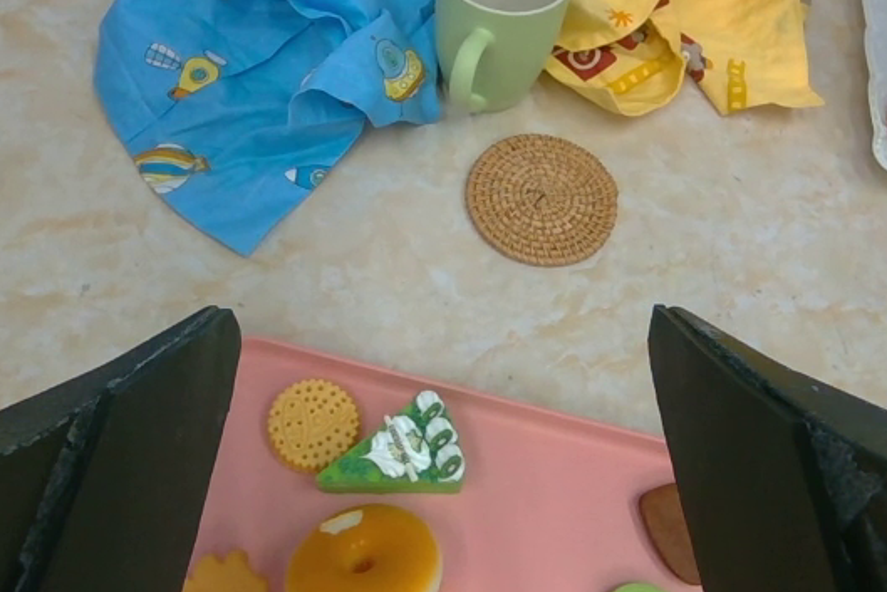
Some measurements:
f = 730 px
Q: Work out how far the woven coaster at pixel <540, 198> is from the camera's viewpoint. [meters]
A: 0.466 m
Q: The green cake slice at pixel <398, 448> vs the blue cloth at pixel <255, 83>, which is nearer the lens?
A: the green cake slice
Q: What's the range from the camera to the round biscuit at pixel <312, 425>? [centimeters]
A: 37.2 cm
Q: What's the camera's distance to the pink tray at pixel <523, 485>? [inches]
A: 14.8 in
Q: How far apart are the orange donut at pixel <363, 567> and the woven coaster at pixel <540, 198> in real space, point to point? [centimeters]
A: 24.6 cm
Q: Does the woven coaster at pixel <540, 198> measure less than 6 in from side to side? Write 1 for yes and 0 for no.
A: 1
